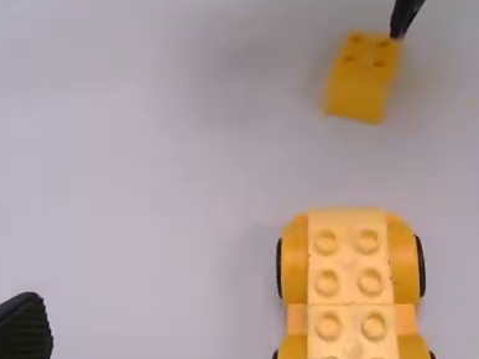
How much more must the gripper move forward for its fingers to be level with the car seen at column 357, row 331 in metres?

Something like 0.055 m.

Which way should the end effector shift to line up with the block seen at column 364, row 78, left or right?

From what I can see, right.

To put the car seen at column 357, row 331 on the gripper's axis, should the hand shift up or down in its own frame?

For pointing at the car seen at column 357, row 331, the required vertical shift in the gripper frame is down.

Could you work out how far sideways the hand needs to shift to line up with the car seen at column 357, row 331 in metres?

0.027 m right to line up with the car seen at column 357, row 331.

